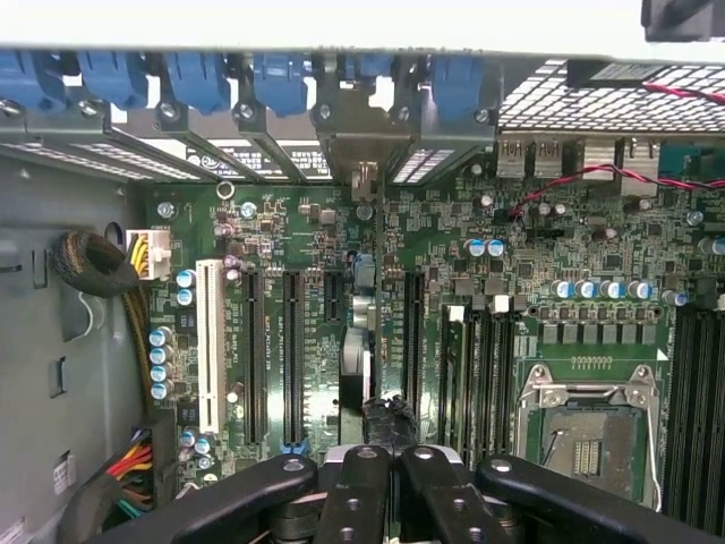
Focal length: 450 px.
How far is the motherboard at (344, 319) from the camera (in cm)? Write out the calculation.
Real size ≈ 27.4 cm
Opposite edges: (150, 309), (673, 338)
Size in the image = √((673 − 150)² + (338 − 309)²) = 524 px
Distance = focal length × real size ÷ size in the image = 450 × 27.4 ÷ 524 = 23.5 cm
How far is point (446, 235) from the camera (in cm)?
22.8
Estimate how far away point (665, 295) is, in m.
0.231
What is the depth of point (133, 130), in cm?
12.5
